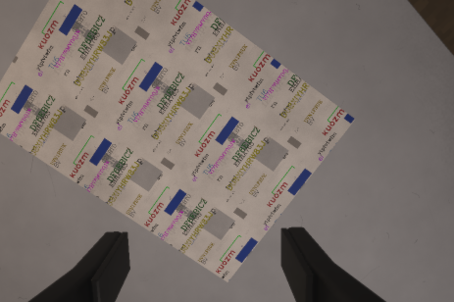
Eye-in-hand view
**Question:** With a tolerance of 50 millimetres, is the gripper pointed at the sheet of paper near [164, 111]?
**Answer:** no

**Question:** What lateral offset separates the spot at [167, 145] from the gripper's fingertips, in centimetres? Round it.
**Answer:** left: 4 centimetres

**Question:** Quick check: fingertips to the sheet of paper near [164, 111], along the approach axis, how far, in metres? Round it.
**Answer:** ~0.16 metres

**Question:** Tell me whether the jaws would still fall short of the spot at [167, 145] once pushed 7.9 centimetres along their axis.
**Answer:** yes

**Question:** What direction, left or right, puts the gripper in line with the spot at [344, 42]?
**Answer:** right

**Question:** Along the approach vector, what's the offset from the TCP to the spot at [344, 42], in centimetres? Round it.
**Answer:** ~16 centimetres

